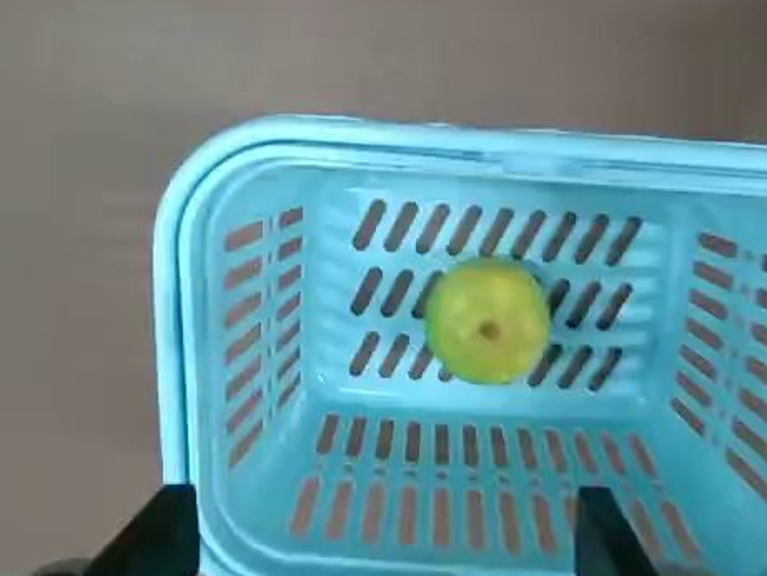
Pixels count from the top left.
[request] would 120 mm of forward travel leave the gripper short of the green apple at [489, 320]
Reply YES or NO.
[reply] YES
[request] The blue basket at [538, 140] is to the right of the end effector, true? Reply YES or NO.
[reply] YES
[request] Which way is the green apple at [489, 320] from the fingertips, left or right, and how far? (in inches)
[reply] 1.7 in right
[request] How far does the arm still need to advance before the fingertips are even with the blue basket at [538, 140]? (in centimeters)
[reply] ~12.1 cm
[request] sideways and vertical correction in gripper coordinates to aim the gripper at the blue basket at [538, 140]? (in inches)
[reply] 2.1 in right; 3.8 in up
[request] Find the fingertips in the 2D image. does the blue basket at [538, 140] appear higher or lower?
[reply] higher
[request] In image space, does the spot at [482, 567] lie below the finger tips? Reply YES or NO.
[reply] YES
